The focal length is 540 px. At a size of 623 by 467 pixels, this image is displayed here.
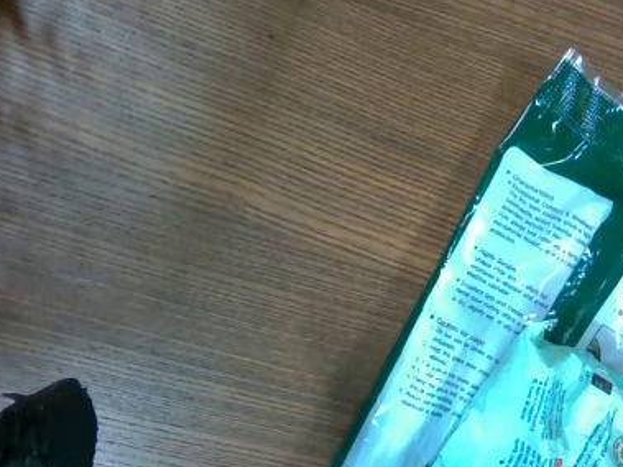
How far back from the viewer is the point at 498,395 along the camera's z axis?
7.87 inches

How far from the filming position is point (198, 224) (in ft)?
0.759

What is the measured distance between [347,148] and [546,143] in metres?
0.084

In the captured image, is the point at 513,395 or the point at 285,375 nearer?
the point at 513,395

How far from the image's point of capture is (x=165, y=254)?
0.763 ft

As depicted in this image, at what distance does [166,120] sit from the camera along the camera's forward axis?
0.229 metres

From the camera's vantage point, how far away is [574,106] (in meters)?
0.209

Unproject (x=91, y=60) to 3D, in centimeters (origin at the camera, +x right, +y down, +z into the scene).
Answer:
(-8.7, -7.0, 22.9)

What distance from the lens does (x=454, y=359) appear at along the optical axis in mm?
214

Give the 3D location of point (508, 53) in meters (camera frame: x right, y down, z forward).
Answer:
(0.086, -0.079, 0.222)

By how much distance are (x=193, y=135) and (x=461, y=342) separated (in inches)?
5.49

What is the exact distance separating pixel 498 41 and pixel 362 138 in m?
0.074

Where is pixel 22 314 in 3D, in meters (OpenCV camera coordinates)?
(-0.115, 0.033, 0.236)

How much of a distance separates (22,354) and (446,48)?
8.53 inches

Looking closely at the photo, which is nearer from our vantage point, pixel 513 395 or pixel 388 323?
pixel 513 395

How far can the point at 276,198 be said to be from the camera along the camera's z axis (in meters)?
0.229

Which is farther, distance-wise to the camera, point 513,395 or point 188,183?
point 188,183

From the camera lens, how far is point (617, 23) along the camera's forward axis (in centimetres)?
22.0

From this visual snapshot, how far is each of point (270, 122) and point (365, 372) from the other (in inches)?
4.50

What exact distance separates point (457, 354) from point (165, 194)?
0.449ft

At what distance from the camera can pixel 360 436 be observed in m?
0.218
